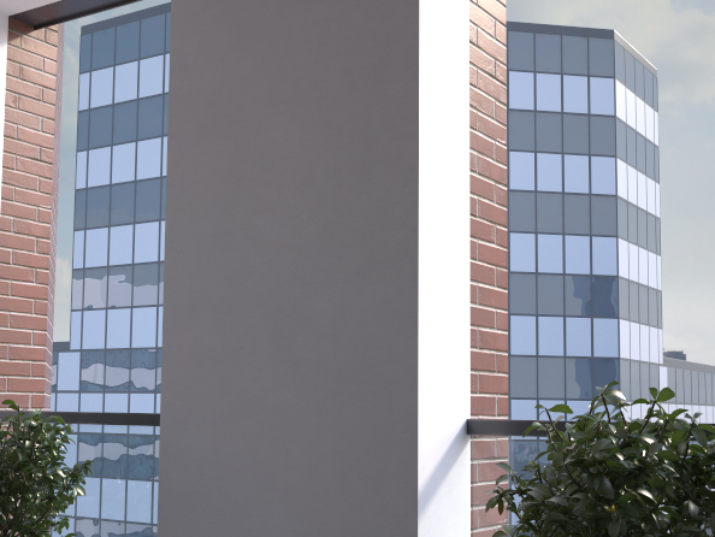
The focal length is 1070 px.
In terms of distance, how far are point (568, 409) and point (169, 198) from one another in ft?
5.38

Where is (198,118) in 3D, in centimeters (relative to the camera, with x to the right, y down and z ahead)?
(-55, -52, 369)

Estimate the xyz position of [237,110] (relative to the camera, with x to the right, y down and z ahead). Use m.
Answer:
(-0.41, -0.53, 3.61)

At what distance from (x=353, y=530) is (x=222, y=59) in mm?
1643

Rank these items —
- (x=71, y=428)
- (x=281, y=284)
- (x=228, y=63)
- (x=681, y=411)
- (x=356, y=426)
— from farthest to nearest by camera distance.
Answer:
(x=71, y=428)
(x=228, y=63)
(x=281, y=284)
(x=356, y=426)
(x=681, y=411)

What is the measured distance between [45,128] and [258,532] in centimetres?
250

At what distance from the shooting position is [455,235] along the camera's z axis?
134 inches

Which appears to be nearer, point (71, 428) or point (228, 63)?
point (228, 63)

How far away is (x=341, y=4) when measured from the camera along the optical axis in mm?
3433

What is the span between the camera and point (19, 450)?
12.0 feet

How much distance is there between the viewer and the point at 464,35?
354cm

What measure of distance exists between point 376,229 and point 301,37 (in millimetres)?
715

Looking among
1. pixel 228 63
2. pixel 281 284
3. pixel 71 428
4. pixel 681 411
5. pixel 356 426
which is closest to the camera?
pixel 681 411

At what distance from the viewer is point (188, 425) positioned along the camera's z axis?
3.56m

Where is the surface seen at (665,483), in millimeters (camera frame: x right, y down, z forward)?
(708, 497, 2505)

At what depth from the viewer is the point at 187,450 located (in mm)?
3548

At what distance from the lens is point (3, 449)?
3696mm

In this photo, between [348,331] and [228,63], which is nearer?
[348,331]

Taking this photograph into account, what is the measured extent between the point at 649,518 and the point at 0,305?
3215 millimetres

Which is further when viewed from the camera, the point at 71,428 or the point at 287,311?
the point at 71,428

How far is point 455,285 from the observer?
338cm

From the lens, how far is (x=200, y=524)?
348 centimetres

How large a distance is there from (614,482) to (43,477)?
2.34 metres
